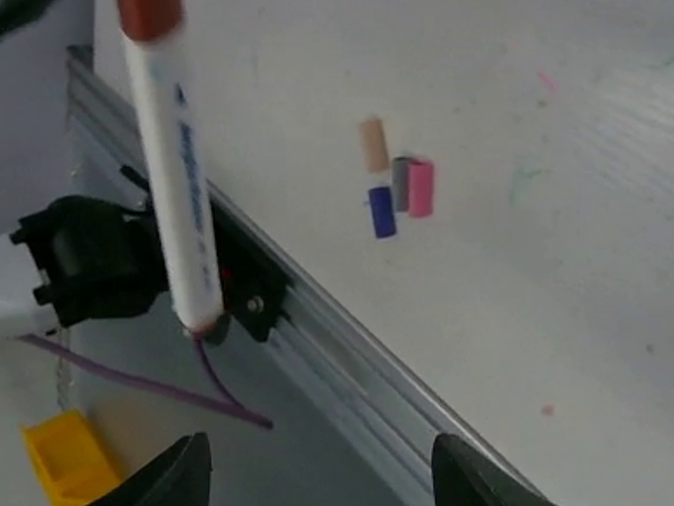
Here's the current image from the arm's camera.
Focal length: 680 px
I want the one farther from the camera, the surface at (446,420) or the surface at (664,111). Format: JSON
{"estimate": "surface at (446,420)"}
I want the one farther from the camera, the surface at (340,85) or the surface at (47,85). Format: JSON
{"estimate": "surface at (47,85)"}
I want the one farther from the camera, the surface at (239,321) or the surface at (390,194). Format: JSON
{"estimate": "surface at (239,321)"}
